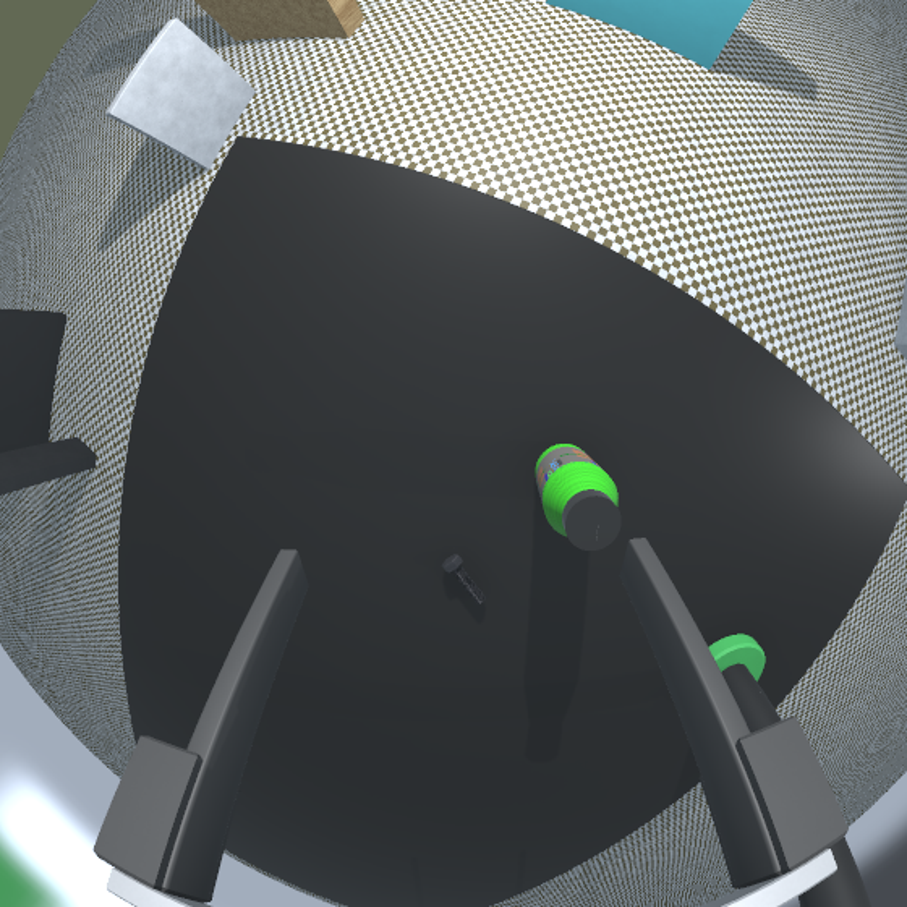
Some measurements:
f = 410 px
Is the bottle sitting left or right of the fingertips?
Right.
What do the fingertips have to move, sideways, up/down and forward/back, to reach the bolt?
0.5 cm to the right / 14.9 cm down / 15.5 cm forward.
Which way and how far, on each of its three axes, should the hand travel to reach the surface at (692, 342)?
19.0 cm to the right / 4.6 cm up / 19.5 cm forward.
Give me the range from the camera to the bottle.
20.1 cm.
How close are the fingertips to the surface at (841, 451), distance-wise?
40.8 cm.
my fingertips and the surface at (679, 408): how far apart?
25.6 cm.
